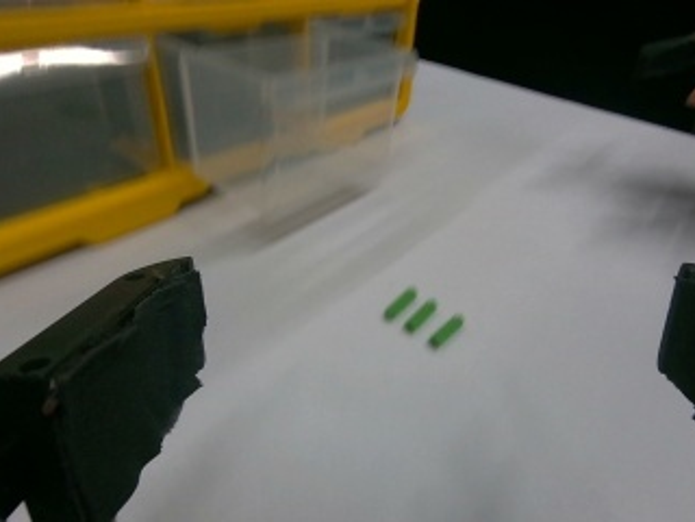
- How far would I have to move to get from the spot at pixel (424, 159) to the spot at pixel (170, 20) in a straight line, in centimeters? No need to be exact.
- 22 centimeters
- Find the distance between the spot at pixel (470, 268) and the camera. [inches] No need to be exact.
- 11 inches
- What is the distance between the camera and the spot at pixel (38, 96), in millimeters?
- 243 millimeters
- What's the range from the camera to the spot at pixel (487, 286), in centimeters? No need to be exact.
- 28 centimeters
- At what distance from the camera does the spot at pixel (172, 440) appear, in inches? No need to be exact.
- 7 inches
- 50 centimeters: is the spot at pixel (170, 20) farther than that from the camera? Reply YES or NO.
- NO
